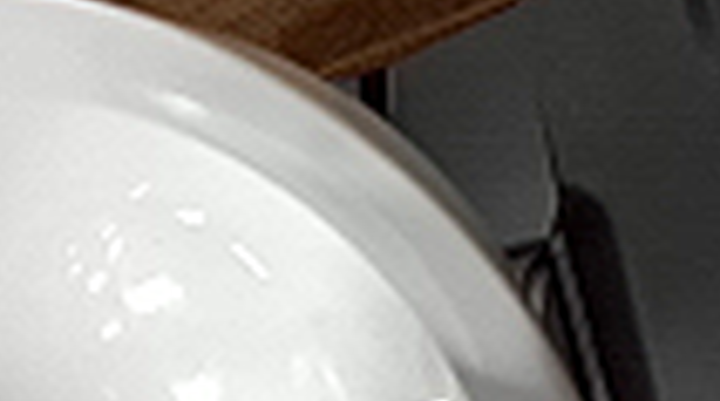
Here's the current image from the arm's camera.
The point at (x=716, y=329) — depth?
Roughly 397 millimetres from the viewpoint.
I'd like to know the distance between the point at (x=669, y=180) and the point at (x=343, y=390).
Around 360 millimetres, point to point.
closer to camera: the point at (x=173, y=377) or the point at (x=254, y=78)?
It's the point at (x=254, y=78).
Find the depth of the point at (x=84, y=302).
I'd say 157 millimetres.
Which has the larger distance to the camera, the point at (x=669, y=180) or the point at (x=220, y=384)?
the point at (x=669, y=180)
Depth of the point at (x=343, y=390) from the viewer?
The camera is 148 millimetres from the point at (x=343, y=390).
